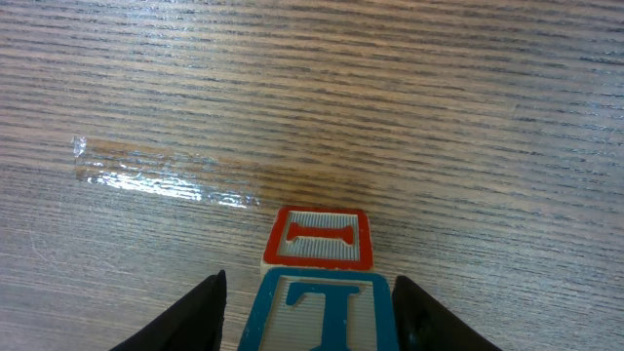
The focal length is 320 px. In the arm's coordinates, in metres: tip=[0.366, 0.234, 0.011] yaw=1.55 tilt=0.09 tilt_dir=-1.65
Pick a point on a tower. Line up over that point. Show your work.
Tower: pixel (318, 275)
Spot straight below the gripper: (314, 245)
Error right in the picture ≈ 0.004 m
Error up in the picture ≈ 0.017 m (measured in the arm's xy plane; from this camera angle, the point appears below the landing spot)
Picture right, in the arm's axes = (cos(yaw), sin(yaw)) = (cos(1.55), sin(1.55)) = (0.021, 1.000)
Picture up, in the arm's axes = (-sin(yaw), cos(yaw)) = (-1.000, 0.021)
Move = error right × picture right + error up × picture up = 0.004 × (0.021, 1.000) + 0.017 × (-1.000, 0.021) = (-0.017, 0.004) m
Goal = tip + move = (0.366, 0.234) + (-0.017, 0.004) = (0.349, 0.238) m
Distance to move = √((-0.017)² + 0.004²) = 0.017 m
Lined up to begin with (within 0.02 m)? 0.017 < 0.02, so yes
